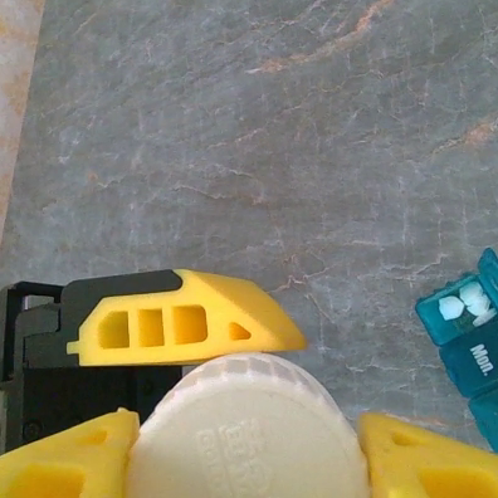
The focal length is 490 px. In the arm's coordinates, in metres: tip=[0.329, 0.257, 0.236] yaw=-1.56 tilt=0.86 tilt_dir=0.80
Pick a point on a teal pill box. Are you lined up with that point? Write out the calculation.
Teal pill box: pixel (487, 362)
Going straight down, the gripper lands at: (256, 439)
Offset right in the image: about -0.008 m (measured parallel to the ground, though from here the point appears right of the landing spot)
Offset up in the image: about -0.004 m
Image right, in the arm's axes = (cos(yaw), sin(yaw)) = (cos(-1.56), sin(-1.56)) = (0.011, -1.000)
Image up, in the arm's axes = (-sin(yaw), cos(yaw)) = (1.000, 0.011)
Move = offset right * image right + offset up * image up = -0.008 * (0.011, -1.000) + (-0.004) * (1.000, 0.011) = (-0.004, 0.008) m
New position = tip + move = (0.329, 0.257) + (-0.004, 0.008) = (0.325, 0.265) m
Distance to move = sqrt((-0.004)^2 + 0.008^2) = 0.009 m
Lined up (within 0.02 m)? 0.009 < 0.02, so yes
